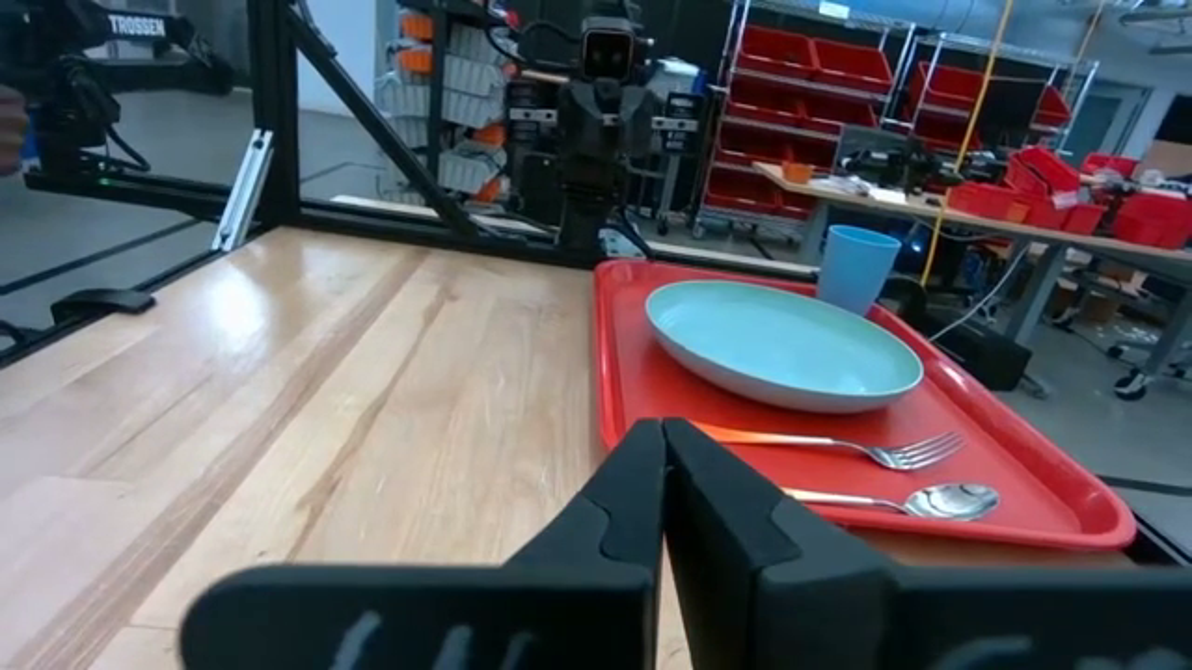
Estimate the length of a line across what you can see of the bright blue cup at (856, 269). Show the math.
True size ≈ 6.8 cm
Opposite edges: (824, 258), (885, 279)
Size in the image = √((885 − 824)² + (279 − 258)²) = 65 px
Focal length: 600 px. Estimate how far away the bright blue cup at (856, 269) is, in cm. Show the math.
Distance = focal length × true size / size in the image = 600 × 6.8 / 65 = 62.8 cm
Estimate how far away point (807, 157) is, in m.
3.90
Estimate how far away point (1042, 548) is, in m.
0.36
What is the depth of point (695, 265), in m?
0.80
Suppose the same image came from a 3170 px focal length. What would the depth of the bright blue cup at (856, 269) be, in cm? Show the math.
Distance = focal length × true size / size in the image = 3170 × 6.8 / 65 = 331.6 cm
